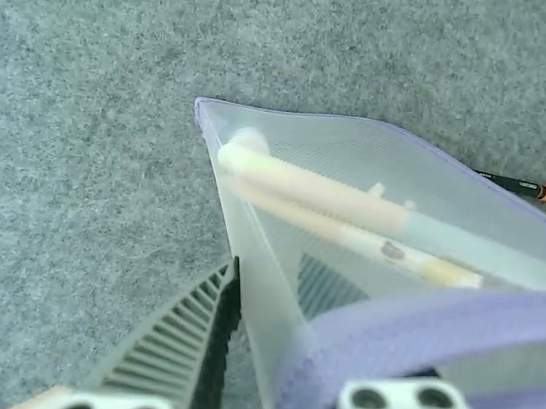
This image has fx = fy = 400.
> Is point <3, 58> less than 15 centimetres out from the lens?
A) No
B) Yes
A
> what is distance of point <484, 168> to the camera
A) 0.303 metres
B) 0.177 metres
A
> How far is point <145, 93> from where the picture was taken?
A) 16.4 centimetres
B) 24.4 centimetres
B
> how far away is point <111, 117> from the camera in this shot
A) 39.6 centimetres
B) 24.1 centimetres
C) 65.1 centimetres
B
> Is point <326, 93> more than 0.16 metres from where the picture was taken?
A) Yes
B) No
A
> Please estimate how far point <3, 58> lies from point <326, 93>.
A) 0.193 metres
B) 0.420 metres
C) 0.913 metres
A
